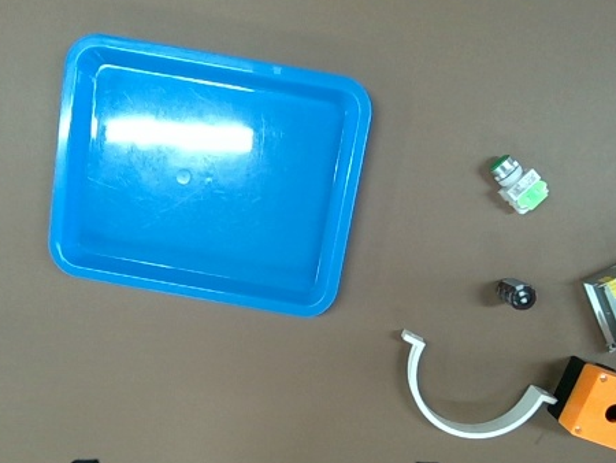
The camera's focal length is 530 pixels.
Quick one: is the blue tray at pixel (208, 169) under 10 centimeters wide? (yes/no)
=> No
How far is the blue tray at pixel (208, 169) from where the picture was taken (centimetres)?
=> 60.5 centimeters
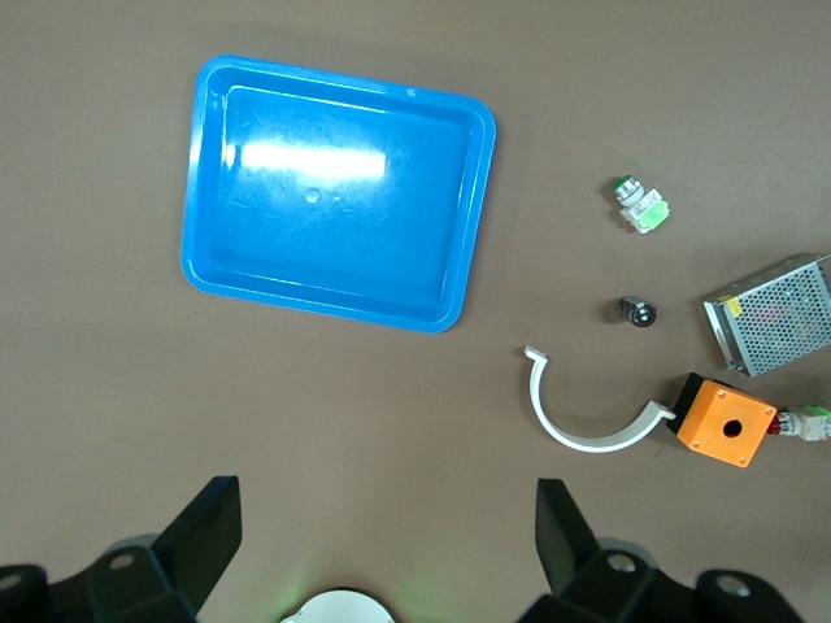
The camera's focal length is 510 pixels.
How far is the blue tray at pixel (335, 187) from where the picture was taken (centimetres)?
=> 58.7 centimeters
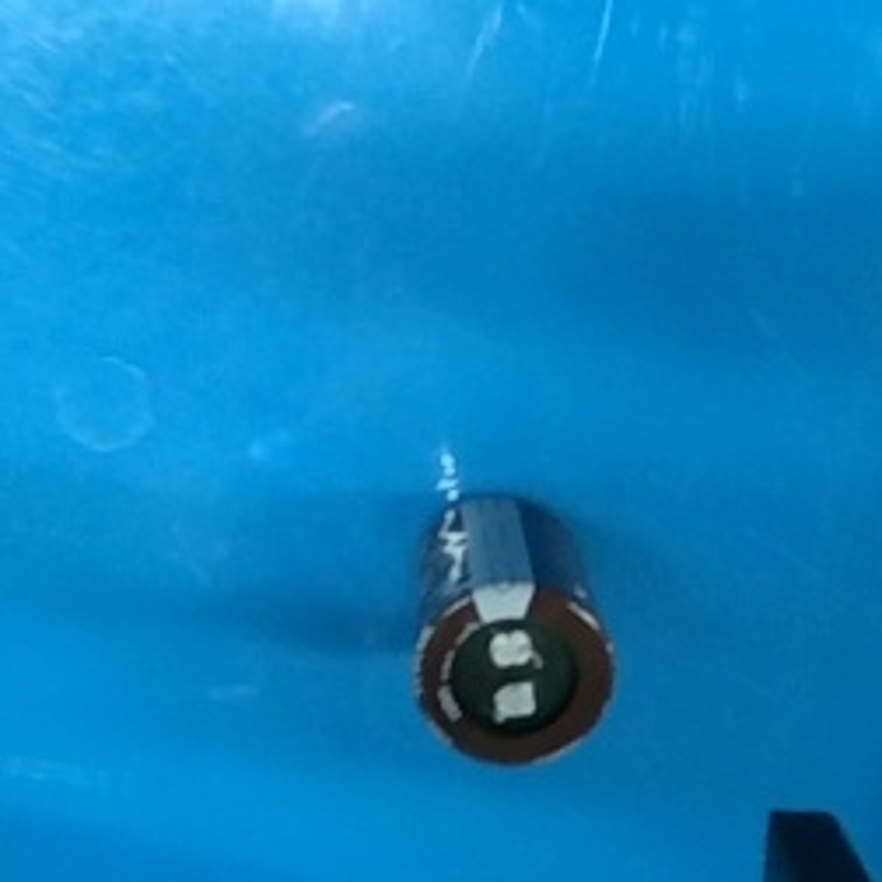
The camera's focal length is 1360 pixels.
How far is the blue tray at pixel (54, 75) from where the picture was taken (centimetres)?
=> 22.0 centimeters
